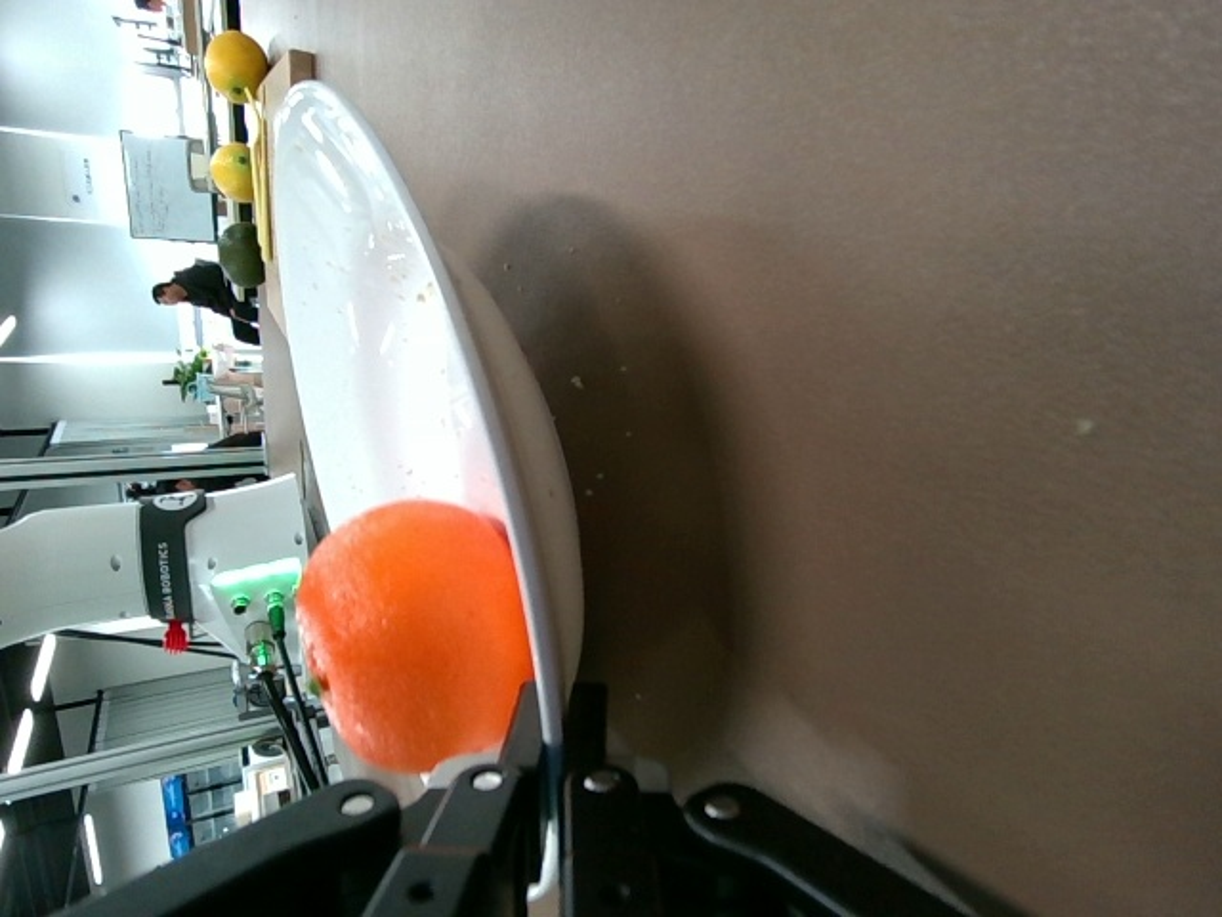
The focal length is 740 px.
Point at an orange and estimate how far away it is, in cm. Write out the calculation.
Location: (411, 633)
Endpoints: (388, 505), (439, 762)
Span in pixels = √((439 - 388)² + (762 - 505)²) = 262 px
Real span ≈ 6.4 cm
Depth = focal length · real span / span in pixels = 740 · 6.4 / 262 = 18.1 cm
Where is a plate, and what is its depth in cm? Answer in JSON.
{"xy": [403, 383], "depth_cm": 27.2}
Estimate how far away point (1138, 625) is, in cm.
7.9
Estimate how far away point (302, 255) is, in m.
0.27
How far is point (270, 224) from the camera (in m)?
0.77
